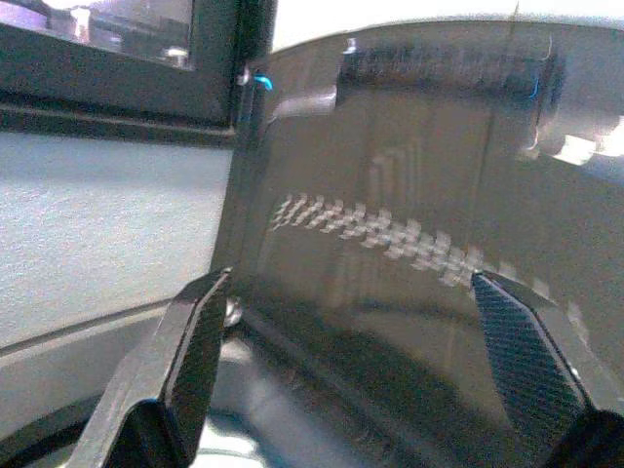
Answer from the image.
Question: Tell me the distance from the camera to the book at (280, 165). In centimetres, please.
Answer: can't see any book

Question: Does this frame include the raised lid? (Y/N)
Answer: Y

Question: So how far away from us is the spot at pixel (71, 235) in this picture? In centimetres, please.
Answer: 49.6 cm

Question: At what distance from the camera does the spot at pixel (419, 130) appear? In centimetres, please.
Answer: 25.9 cm

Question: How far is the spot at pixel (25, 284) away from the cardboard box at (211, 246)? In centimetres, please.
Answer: not in view

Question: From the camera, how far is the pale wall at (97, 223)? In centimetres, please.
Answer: 51.4 cm

